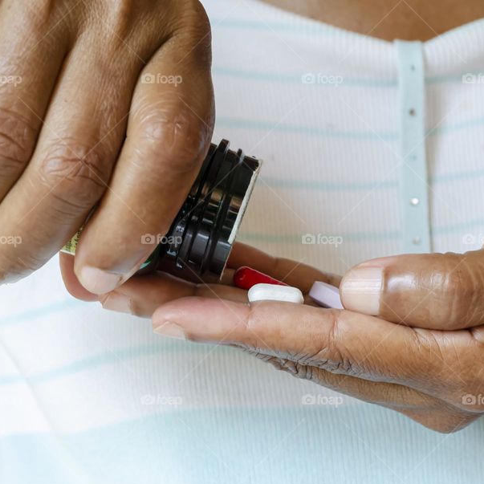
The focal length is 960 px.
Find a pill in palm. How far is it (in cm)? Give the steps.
Pixel: (274, 294)
Endpoints: (248, 291), (303, 295)
Span in the image = sqrt((303 - 248)**2 + (295 - 291)**2) = 55 px
Actual span ~ 1.6 cm
Depth = focal length * actual span / span in the image = 960 * 1.6 / 55 = 27.9 cm
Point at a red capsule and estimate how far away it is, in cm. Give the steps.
Pixel: (252, 278)
Endpoints: (234, 276), (286, 284)
Span in the image = sqrt((286 - 234)**2 + (284 - 276)**2) = 53 px
Actual span ~ 1.7 cm
Depth = focal length * actual span / span in the image = 960 * 1.7 / 53 = 30.8 cm
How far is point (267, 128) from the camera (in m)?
0.35
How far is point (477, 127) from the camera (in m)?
0.36
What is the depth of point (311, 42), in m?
0.36
